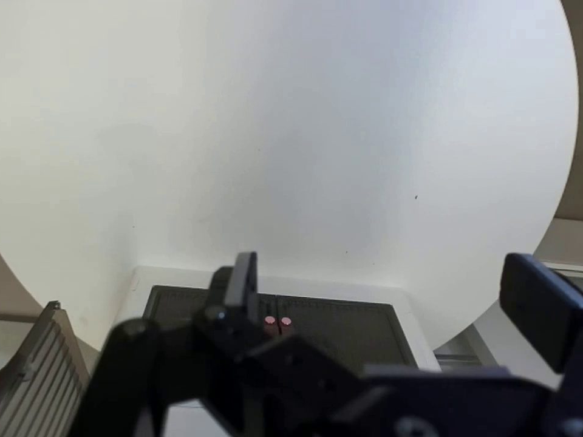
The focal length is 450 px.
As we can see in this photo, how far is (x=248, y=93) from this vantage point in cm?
62.6

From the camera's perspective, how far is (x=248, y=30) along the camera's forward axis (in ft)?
1.934

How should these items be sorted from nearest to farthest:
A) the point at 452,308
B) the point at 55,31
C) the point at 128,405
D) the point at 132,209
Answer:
the point at 128,405 → the point at 55,31 → the point at 132,209 → the point at 452,308

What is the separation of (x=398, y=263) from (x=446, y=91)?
0.980 feet

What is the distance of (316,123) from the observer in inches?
25.58

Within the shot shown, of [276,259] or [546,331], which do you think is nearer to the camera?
[546,331]

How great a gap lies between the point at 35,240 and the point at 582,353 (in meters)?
0.787

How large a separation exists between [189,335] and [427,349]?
607mm

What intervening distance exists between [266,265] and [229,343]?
668 millimetres

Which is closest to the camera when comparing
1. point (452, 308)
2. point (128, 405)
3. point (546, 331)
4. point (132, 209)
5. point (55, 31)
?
point (128, 405)

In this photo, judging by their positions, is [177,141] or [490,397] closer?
[490,397]

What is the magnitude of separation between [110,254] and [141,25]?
36.5cm

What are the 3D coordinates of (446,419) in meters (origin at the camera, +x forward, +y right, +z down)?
(0.084, 0.029, 0.038)

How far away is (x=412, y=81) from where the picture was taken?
2.051ft

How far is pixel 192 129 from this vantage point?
0.646 meters

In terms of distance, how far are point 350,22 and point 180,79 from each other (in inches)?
9.52

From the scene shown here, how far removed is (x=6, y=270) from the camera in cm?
119.7

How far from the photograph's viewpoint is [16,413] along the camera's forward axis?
0.315 m

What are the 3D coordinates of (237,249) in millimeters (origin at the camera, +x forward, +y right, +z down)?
(752, -91, 52)

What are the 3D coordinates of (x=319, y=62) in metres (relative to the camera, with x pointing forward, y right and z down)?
(0.611, 0.039, -0.214)

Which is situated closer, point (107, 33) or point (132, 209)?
point (107, 33)

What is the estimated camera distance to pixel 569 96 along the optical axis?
2.107ft

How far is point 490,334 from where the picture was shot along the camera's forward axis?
3.155 feet
